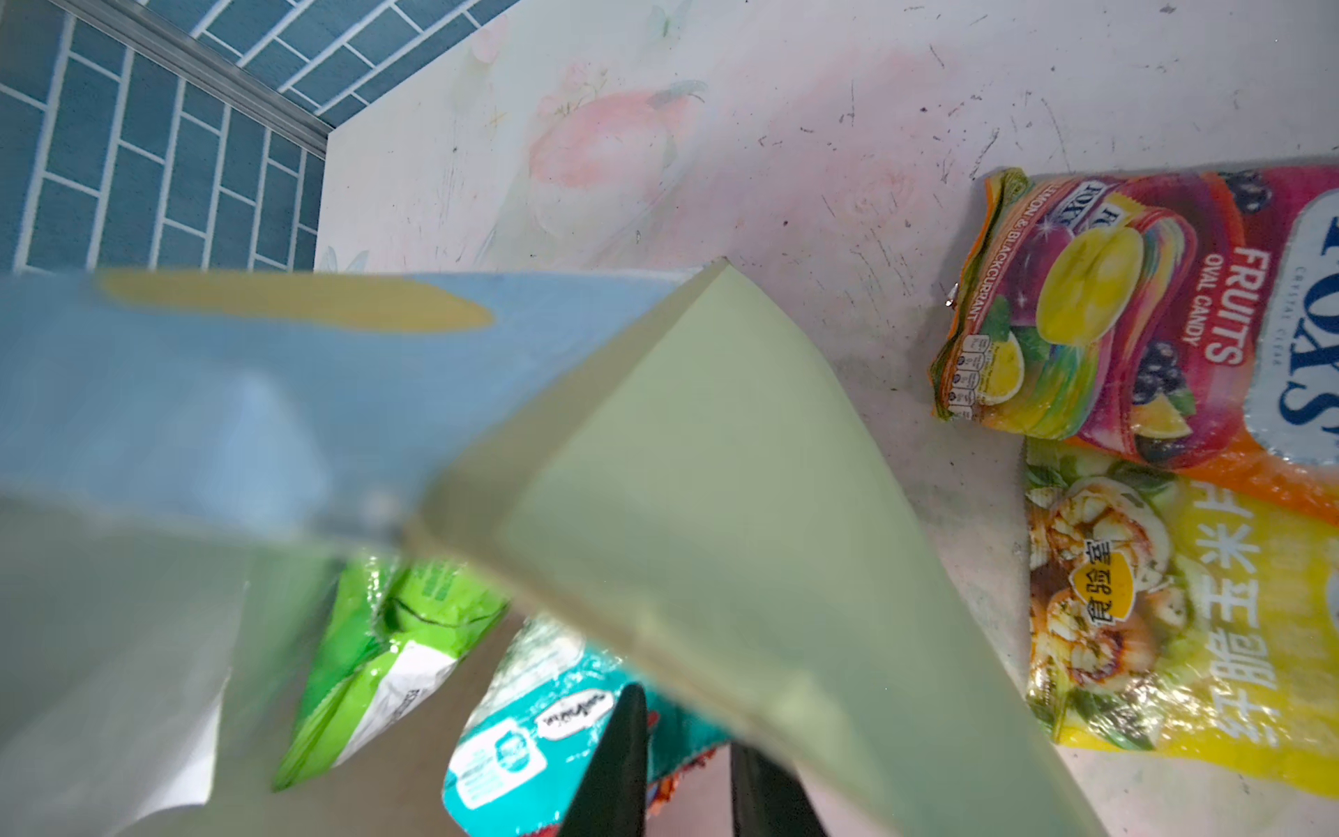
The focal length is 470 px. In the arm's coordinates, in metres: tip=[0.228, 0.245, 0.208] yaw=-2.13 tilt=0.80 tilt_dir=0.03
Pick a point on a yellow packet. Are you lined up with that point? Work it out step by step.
Yellow packet: pixel (1188, 621)
Going straight down, the gripper lands at: (850, 590)
Error right in the image ≈ 0.127 m
Error up in the image ≈ 0.002 m
Image right, in the arm's axes = (cos(yaw), sin(yaw)) = (cos(-2.13), sin(-2.13)) = (-0.531, -0.848)
Image up, in the arm's axes = (-sin(yaw), cos(yaw)) = (0.848, -0.531)
Move = error right × image right + error up × image up = 0.127 × (-0.531, -0.848) + 0.002 × (0.848, -0.531) = (-0.066, -0.109) m
Target = tip + move = (0.228, 0.245) + (-0.066, -0.109) = (0.162, 0.136) m
Distance to move = √((-0.066)² + (-0.109)²) = 0.127 m
Lined up (within 0.02 m)? 0.127 ≥ 0.02, so no
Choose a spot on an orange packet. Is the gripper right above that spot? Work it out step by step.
Orange packet: pixel (1130, 312)
Going straight down, the gripper lands at: (850, 590)
Error right in the image ≈ 0.121 m
Error up in the image ≈ 0.114 m
Image right, in the arm's axes = (cos(yaw), sin(yaw)) = (cos(-2.13), sin(-2.13)) = (-0.531, -0.848)
Image up, in the arm's axes = (-sin(yaw), cos(yaw)) = (0.848, -0.531)
Move = error right × image right + error up × image up = 0.121 × (-0.531, -0.848) + 0.114 × (0.848, -0.531) = (0.032, -0.163) m
Target = tip + move = (0.228, 0.245) + (0.032, -0.163) = (0.260, 0.082) m
Distance to move = √(0.032² + (-0.163)²) = 0.166 m
Lined up (within 0.02 m)? 0.166 ≥ 0.02, so no
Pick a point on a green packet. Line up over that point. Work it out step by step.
Green packet: pixel (376, 651)
Going straight down, the gripper lands at: (850, 590)
Error right in the image ≈ -0.098 m
Error up in the image ≈ -0.001 m
Image right, in the arm's axes = (cos(yaw), sin(yaw)) = (cos(-2.13), sin(-2.13)) = (-0.531, -0.848)
Image up, in the arm's axes = (-sin(yaw), cos(yaw)) = (0.848, -0.531)
Move = error right × image right + error up × image up = -0.098 × (-0.531, -0.848) + (-0.001) × (0.848, -0.531) = (0.051, 0.084) m
Target = tip + move = (0.228, 0.245) + (0.051, 0.084) = (0.279, 0.329) m
Distance to move = √(0.051² + 0.084²) = 0.098 m
Already lined up (within 0.02 m)? 0.098 ≥ 0.02, so no
